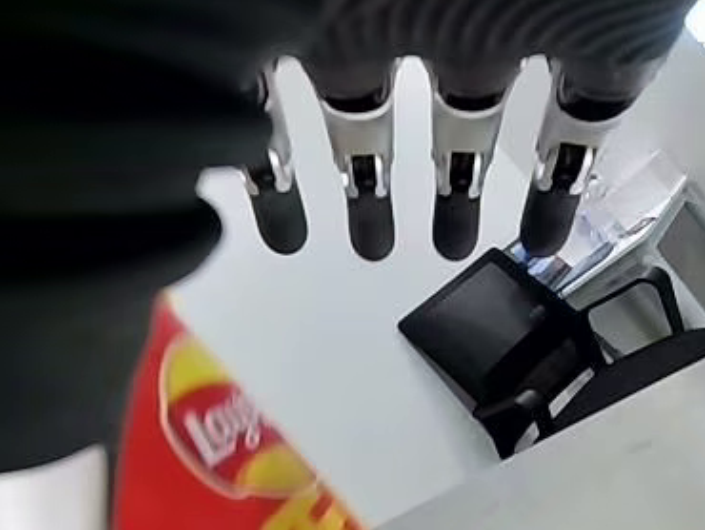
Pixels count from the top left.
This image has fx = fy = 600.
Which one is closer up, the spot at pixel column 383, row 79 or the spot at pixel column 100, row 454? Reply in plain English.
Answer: Should be the spot at pixel column 100, row 454.
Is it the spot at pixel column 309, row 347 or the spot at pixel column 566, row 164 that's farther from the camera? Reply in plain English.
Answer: The spot at pixel column 309, row 347, by depth.
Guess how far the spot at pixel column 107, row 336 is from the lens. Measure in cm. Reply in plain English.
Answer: 5.7cm.
